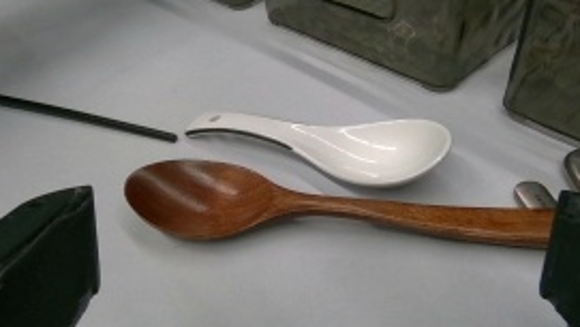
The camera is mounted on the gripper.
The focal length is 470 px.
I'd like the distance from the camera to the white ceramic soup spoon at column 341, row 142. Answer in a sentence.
The distance from the camera to the white ceramic soup spoon at column 341, row 142 is 21.2 cm.

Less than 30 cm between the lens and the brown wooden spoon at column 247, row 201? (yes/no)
yes

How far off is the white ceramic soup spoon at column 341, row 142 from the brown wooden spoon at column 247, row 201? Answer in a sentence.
The Euclidean distance from the brown wooden spoon at column 247, row 201 to the white ceramic soup spoon at column 341, row 142 measures 5.2 cm.

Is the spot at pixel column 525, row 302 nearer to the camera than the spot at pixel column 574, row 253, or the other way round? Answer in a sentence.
Depth-wise, of the spot at pixel column 574, row 253 and the spot at pixel column 525, row 302, the nearer is the spot at pixel column 574, row 253.

